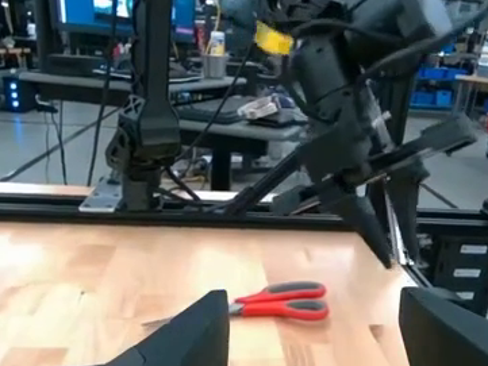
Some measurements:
Are my fingertips within 0.16 m of the red-handled scissors at (x=275, y=303)?

no

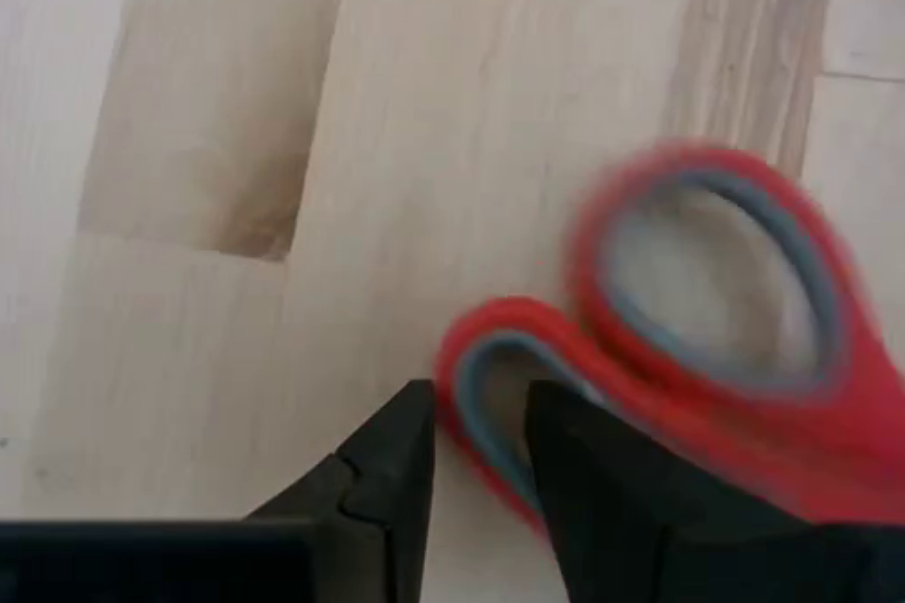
Are my fingertips within 0.03 m of the red-handled scissors at (x=709, y=362)?

no

